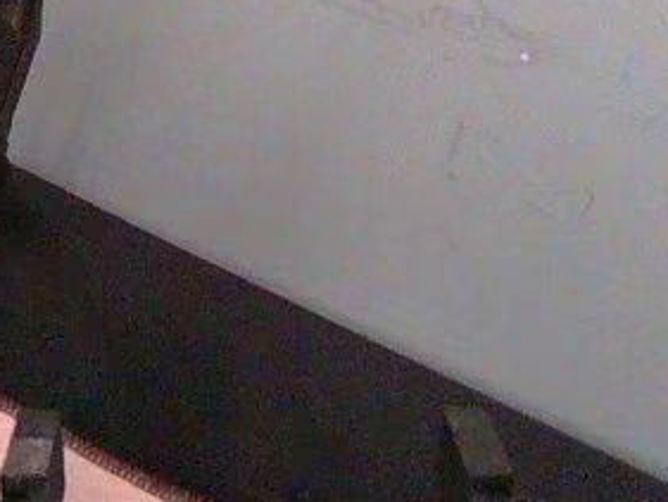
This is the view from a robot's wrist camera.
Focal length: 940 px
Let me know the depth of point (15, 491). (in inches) Approx. 5.7 inches
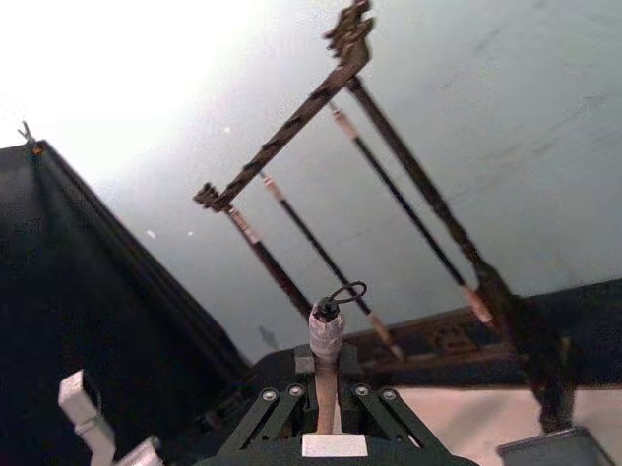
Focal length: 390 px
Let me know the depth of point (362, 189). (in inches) Approx. 22.0 inches
